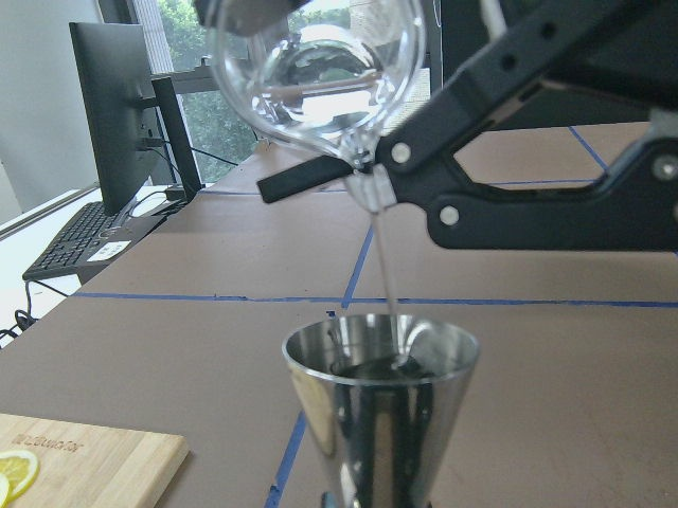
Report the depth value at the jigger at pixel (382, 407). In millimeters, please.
167 mm

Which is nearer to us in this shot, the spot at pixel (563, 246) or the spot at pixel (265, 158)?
the spot at pixel (563, 246)

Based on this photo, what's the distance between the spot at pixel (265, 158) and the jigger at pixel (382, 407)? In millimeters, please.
1159 mm

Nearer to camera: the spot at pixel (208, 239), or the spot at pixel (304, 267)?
the spot at pixel (304, 267)

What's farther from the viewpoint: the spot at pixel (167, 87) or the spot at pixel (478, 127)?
the spot at pixel (167, 87)

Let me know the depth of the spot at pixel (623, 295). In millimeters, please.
540 mm

